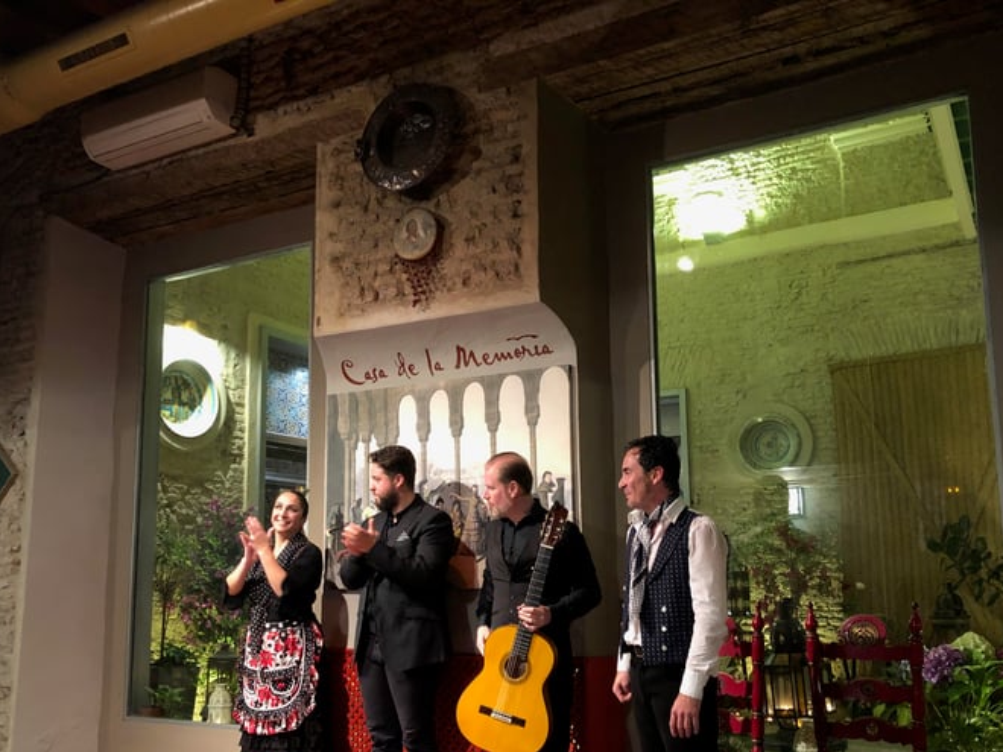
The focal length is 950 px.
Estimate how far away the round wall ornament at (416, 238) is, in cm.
439.5
